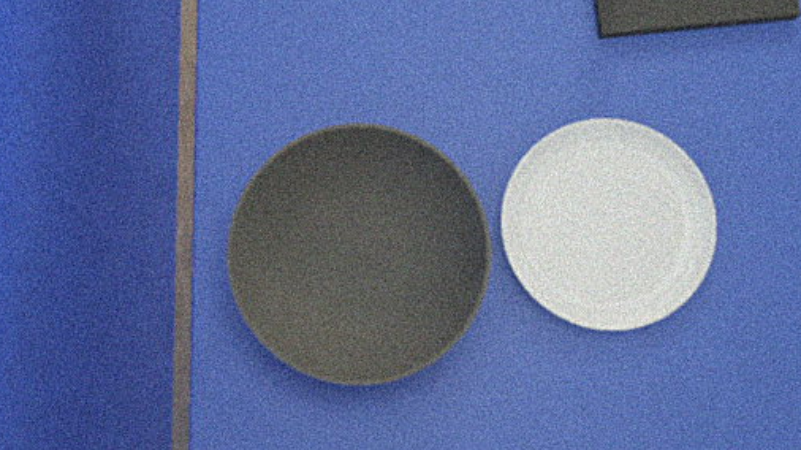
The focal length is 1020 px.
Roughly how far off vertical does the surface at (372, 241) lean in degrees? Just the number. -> 90
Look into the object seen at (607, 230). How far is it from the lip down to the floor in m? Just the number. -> 0.009
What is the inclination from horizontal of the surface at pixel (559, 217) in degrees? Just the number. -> 0
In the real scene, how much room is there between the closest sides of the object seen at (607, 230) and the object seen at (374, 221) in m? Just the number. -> 0.035
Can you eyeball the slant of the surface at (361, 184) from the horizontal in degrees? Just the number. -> 38
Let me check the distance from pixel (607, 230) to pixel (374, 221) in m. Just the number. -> 0.174
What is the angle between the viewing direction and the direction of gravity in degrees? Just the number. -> 10
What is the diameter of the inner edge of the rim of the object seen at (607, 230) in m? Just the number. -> 0.155
